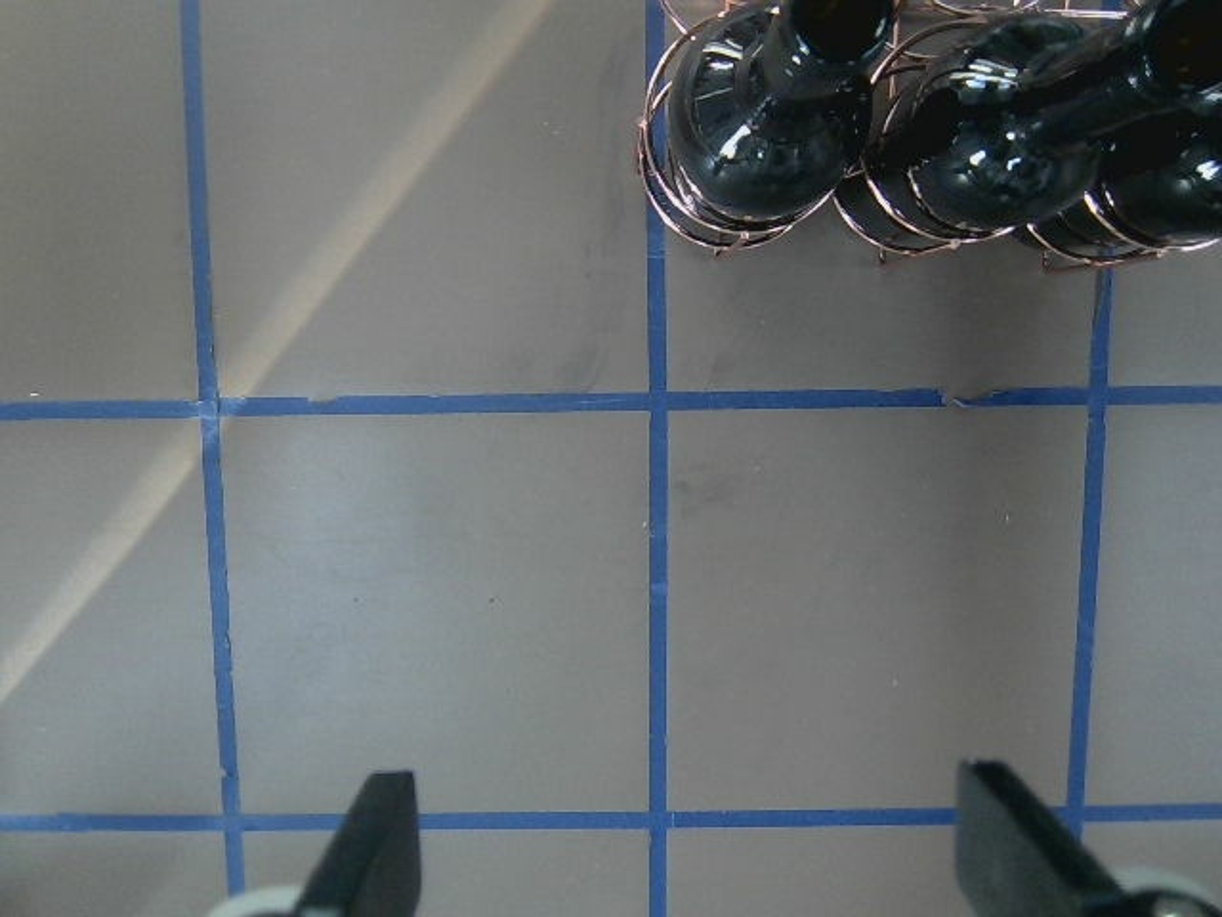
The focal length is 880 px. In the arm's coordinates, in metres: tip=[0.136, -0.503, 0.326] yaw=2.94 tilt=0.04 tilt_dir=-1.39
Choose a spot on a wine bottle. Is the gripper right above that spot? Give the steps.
Wine bottle: pixel (770, 86)
Spot straight below the gripper: (648, 530)
Gap right in the picture: about 0.037 m
Gap up in the picture: about 0.166 m
Picture right, in the arm's axes = (cos(yaw), sin(yaw)) = (cos(2.94), sin(2.94)) = (-0.980, 0.200)
Picture up, in the arm's axes = (-sin(yaw), cos(yaw)) = (-0.200, -0.980)
Move = gap right * picture right + gap up * picture up = 0.037 * (-0.980, 0.200) + 0.166 * (-0.200, -0.980) = (-0.069, -0.155) m
New position = tip + move = (0.136, -0.503) + (-0.069, -0.155) = (0.067, -0.658) m
Distance to move = sqrt((-0.069)^2 + (-0.155)^2) = 0.170 m
Lined up (within 0.02 m)? 0.170 >= 0.02, so no
